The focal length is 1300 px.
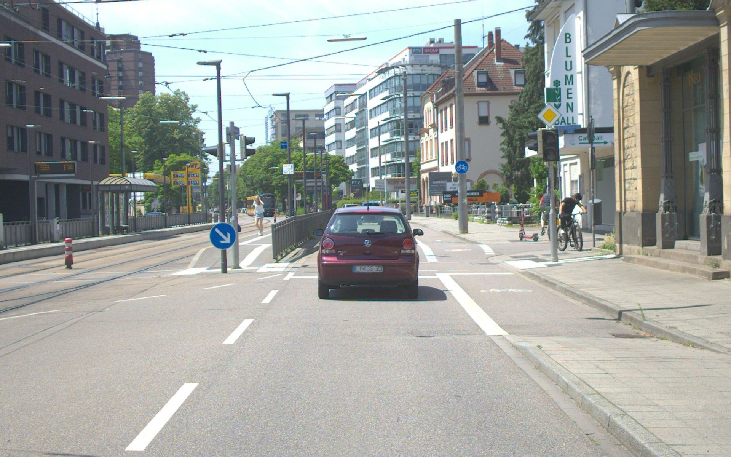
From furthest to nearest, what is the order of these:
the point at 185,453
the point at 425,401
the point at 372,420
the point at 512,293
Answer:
the point at 512,293 > the point at 425,401 > the point at 372,420 > the point at 185,453

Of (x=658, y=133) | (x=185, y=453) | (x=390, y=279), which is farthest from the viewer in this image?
(x=658, y=133)

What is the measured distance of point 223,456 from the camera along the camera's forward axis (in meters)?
7.69

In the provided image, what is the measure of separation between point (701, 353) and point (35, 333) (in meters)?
7.88

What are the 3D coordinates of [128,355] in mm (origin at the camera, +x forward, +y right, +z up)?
(12873, -2313, -1286)

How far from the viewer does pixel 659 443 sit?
302 inches

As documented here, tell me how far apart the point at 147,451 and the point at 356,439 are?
4.37 feet

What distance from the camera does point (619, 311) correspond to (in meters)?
18.0

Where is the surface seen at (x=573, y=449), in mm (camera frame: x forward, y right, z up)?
(7946, 1280, -1364)

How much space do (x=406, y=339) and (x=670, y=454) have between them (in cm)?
681

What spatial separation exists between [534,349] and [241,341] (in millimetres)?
3147

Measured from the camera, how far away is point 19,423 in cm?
891

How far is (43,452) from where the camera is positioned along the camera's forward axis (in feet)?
26.0

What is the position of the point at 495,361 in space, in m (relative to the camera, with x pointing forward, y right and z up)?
(12.14, 1.23, -1.27)

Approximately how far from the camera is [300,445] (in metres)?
7.96

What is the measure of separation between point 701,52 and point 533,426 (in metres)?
17.1

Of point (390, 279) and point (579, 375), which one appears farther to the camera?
point (390, 279)

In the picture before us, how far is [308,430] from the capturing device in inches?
335

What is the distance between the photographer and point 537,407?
954cm

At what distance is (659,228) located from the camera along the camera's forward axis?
2770 cm

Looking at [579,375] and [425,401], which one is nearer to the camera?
[425,401]

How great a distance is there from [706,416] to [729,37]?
50.1 ft

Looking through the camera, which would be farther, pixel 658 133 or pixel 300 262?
pixel 300 262
